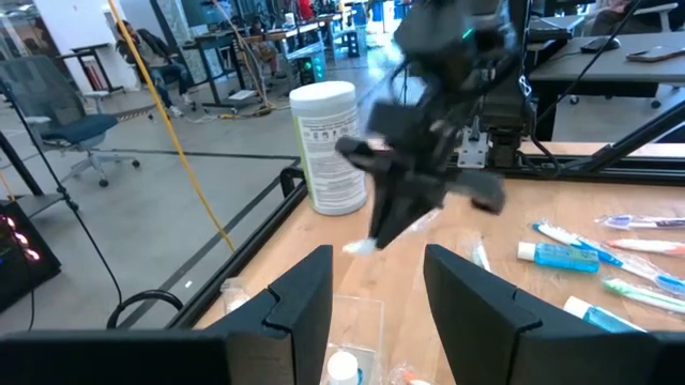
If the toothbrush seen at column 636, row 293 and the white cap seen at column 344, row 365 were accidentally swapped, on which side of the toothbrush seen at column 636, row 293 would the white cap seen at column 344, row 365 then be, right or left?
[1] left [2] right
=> [2] right
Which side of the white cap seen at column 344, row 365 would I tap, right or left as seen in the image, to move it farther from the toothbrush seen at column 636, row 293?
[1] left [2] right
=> [2] right
